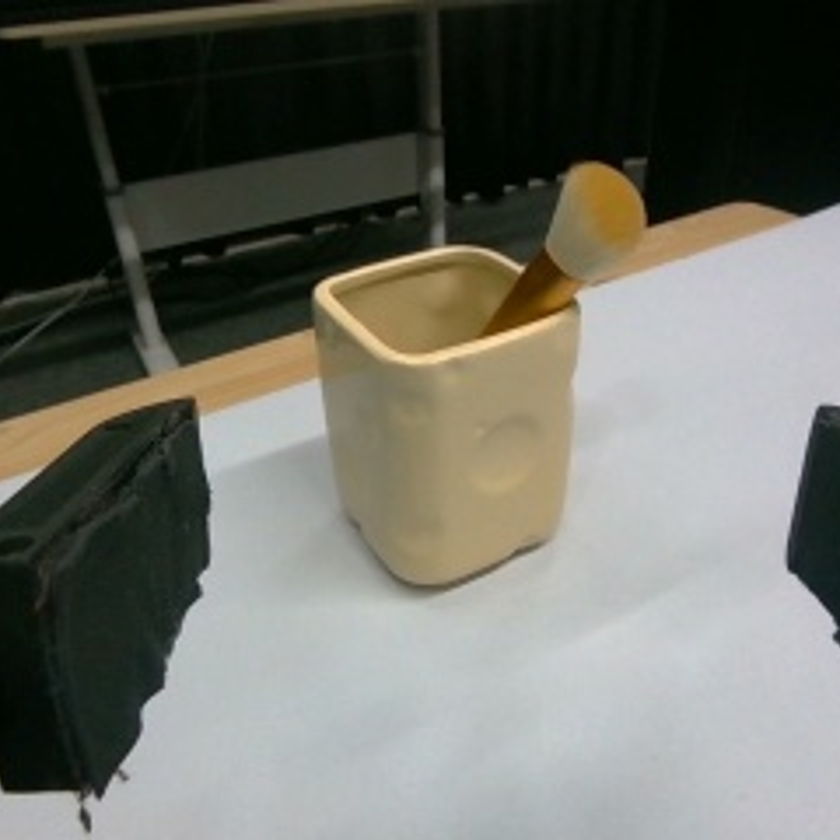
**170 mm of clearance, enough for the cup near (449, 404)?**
Yep.

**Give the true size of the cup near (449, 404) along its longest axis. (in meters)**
0.138 m.

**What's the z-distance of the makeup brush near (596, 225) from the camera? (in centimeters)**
24.7 cm, roughly.

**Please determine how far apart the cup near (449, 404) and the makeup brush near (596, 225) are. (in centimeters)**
Looks like 7.5 cm.

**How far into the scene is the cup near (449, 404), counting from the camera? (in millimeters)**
256 mm.

